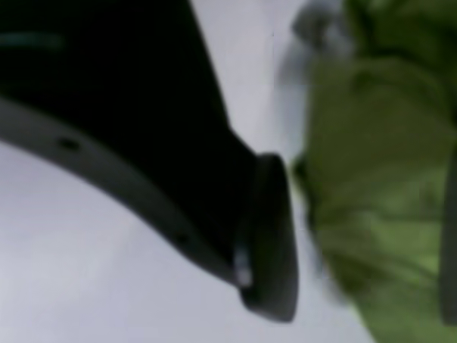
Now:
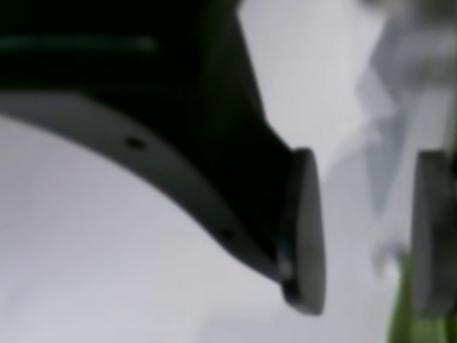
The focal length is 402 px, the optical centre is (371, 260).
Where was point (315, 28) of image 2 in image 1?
out of view
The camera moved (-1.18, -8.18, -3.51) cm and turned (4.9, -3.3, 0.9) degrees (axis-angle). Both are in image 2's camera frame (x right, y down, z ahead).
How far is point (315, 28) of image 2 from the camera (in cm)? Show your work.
In image 1: out of view, so can't triangulate
Depth ≈ 18.0 cm
